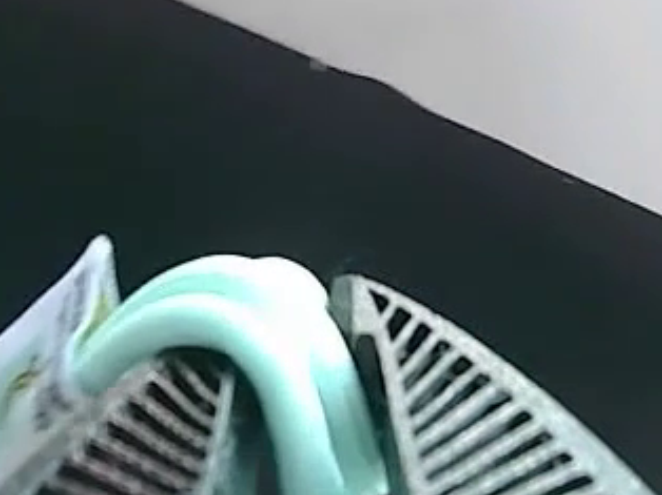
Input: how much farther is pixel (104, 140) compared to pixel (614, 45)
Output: 14.6 cm
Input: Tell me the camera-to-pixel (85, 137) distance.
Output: 63.8 cm
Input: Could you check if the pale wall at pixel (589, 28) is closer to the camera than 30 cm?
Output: no
